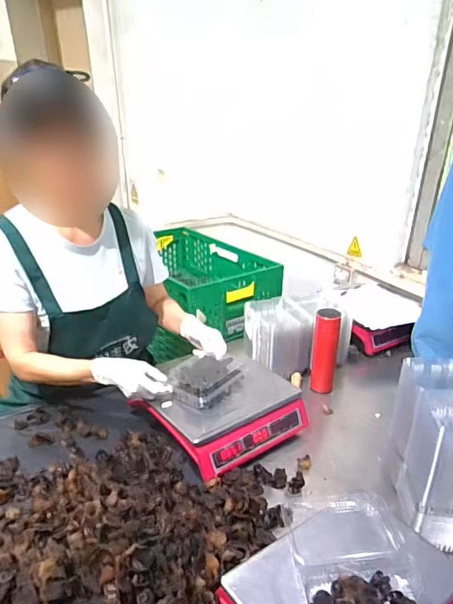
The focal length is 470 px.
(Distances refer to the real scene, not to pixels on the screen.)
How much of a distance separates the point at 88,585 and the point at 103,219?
0.786 meters

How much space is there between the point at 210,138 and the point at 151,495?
1713mm

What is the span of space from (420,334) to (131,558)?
3.560 ft

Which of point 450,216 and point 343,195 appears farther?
point 343,195

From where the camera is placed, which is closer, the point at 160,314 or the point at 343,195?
the point at 160,314

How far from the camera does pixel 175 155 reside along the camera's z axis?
2.249 meters

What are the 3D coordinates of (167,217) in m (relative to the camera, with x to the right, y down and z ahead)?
(-0.267, -0.377, 2.364)

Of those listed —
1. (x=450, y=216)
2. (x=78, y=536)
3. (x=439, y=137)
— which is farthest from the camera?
(x=439, y=137)

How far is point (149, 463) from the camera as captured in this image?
979 millimetres

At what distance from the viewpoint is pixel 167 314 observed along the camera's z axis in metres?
1.317

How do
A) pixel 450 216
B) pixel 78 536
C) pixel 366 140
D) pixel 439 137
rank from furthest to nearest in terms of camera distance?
1. pixel 366 140
2. pixel 439 137
3. pixel 450 216
4. pixel 78 536

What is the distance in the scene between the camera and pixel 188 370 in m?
1.071

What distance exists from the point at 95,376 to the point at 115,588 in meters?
0.465

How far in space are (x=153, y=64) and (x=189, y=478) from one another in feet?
5.741

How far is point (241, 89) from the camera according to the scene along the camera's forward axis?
81.05 inches

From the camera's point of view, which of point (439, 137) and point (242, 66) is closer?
point (439, 137)

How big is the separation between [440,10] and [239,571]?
1.650m

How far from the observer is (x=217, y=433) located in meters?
0.935

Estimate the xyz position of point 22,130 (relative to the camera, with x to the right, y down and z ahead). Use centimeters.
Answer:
(-37.3, -30.7, 98.2)

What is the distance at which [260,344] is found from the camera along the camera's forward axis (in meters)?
1.291

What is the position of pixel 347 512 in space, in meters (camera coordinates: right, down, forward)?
(0.196, 0.340, 0.704)

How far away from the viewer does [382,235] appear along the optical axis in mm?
1803

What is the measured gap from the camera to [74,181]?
1055 millimetres
